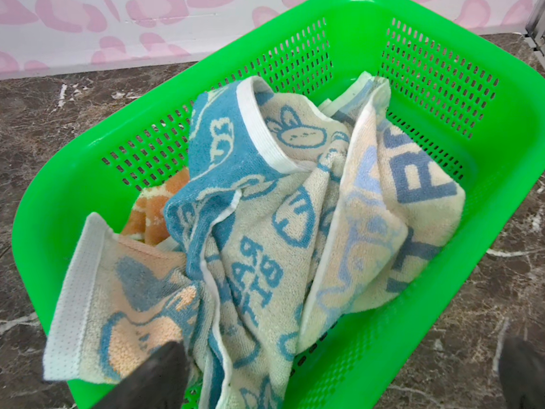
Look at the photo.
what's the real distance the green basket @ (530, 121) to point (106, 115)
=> 45.5 cm
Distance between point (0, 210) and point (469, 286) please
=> 46.7 cm
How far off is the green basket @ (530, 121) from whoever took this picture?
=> 20.7 cm
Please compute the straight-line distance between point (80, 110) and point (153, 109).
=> 22.5 cm
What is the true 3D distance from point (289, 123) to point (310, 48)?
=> 9.6 cm
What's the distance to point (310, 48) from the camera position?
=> 30.5 cm
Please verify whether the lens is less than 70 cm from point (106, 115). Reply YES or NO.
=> YES
